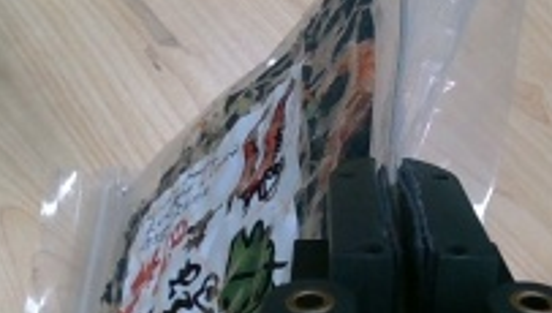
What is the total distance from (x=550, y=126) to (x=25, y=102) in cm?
30.7

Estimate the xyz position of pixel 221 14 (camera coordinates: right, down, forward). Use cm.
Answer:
(-3.2, -8.6, 37.2)

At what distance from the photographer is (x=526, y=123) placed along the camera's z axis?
1.177 feet

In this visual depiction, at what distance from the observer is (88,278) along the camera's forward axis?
0.949 ft

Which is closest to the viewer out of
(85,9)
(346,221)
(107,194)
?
(346,221)

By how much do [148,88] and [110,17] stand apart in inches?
2.12

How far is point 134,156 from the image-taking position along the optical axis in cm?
32.2

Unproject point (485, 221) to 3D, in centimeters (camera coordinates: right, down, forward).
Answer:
(12.0, 3.7, 32.6)

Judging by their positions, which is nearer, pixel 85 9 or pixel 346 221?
pixel 346 221

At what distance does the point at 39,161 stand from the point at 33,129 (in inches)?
0.77

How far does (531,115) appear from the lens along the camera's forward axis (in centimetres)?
36.2

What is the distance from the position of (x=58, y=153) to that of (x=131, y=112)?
0.04m

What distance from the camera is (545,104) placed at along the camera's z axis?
1.205ft

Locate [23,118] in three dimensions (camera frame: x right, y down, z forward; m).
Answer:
(-0.131, -0.019, 0.326)

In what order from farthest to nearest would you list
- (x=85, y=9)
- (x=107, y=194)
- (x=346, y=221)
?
(x=85, y=9), (x=107, y=194), (x=346, y=221)

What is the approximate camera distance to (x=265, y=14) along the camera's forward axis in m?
0.38

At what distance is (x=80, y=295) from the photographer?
0.28 meters

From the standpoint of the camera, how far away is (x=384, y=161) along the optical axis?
114 millimetres

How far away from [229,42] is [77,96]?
0.302 ft

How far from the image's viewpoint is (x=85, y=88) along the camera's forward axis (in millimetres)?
338

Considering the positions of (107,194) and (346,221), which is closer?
(346,221)

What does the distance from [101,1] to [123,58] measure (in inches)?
1.70
